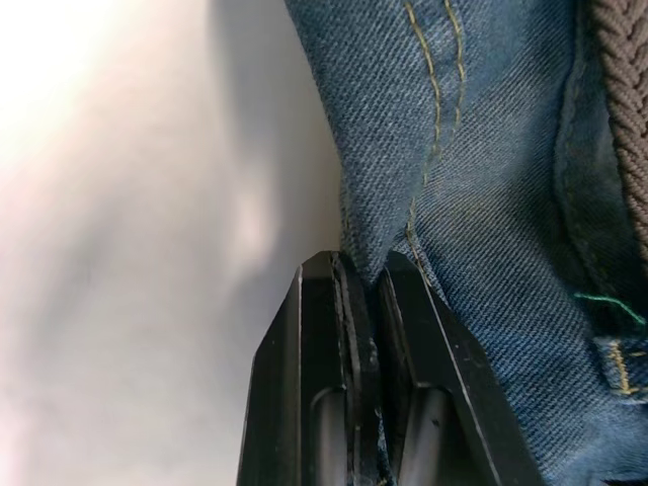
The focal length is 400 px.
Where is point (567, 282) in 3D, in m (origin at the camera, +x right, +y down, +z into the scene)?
(0.060, 0.011, 0.096)

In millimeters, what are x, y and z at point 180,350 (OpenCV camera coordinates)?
(-35, 28, 96)

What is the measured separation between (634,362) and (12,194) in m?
0.141

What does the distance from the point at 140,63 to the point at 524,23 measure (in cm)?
8.7

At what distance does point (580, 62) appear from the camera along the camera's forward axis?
94mm

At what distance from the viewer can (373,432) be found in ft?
0.208

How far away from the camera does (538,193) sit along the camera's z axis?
0.103 meters

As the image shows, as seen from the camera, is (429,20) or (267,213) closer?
(429,20)

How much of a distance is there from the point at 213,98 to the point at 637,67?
9.6 centimetres

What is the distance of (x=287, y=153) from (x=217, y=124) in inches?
0.70

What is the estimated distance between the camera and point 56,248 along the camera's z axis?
0.090m

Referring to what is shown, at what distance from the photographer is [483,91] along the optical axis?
0.089 metres

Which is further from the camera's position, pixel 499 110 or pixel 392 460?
pixel 499 110

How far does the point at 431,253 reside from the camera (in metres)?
0.096

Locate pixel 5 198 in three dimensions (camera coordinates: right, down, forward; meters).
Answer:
(-0.070, -0.009, 0.086)

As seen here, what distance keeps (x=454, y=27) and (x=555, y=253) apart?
63mm

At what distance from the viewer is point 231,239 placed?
0.096m

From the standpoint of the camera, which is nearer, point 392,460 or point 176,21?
point 392,460

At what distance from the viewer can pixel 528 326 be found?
9.0cm

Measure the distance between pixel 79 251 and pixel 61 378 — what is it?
0.105 feet

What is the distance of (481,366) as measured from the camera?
61mm
